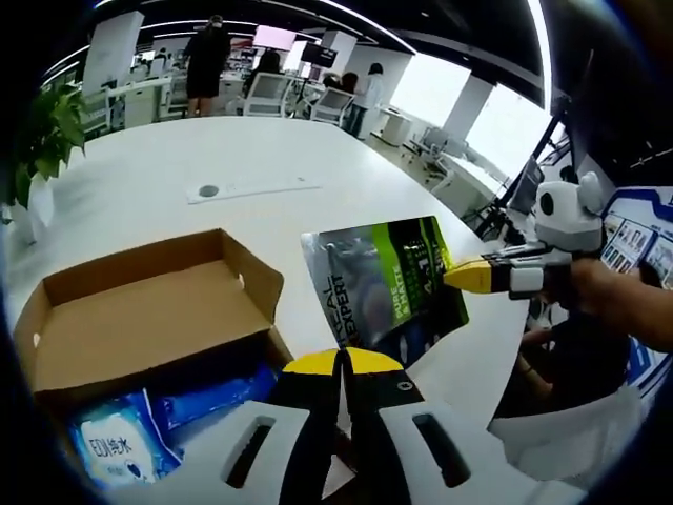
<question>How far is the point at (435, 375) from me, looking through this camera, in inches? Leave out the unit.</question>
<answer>10.0</answer>
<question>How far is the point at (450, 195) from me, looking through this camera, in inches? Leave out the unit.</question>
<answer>104.0</answer>
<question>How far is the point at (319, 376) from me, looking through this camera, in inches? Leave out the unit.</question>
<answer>3.1</answer>
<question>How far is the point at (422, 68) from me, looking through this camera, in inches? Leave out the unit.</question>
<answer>149.7</answer>
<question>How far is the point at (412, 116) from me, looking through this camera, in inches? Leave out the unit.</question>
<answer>169.9</answer>
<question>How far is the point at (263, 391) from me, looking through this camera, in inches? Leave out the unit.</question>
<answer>5.3</answer>
